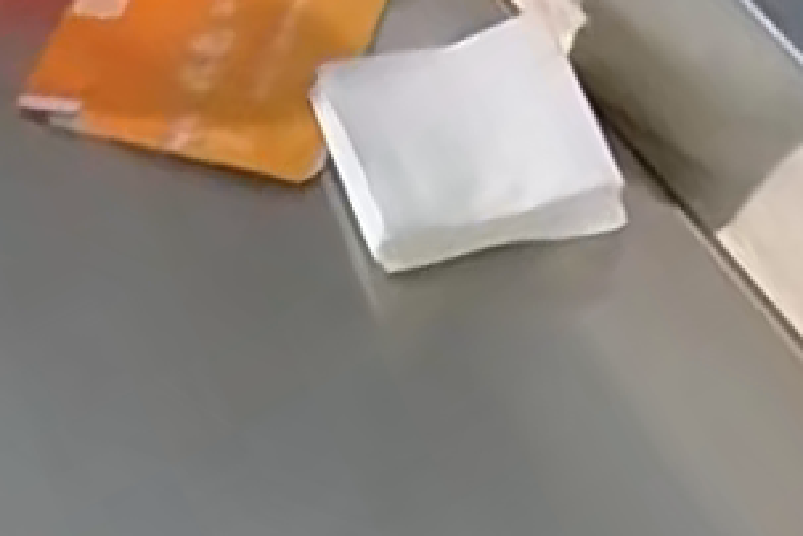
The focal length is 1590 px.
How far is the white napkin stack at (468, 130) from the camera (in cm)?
62.5
